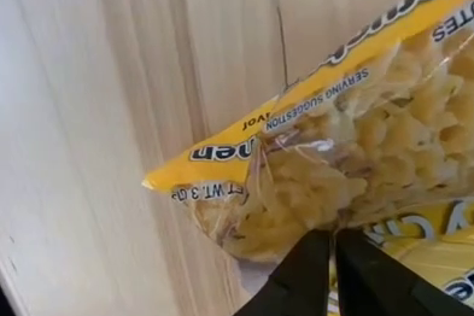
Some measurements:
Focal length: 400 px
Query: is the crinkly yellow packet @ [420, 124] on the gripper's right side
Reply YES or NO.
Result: YES
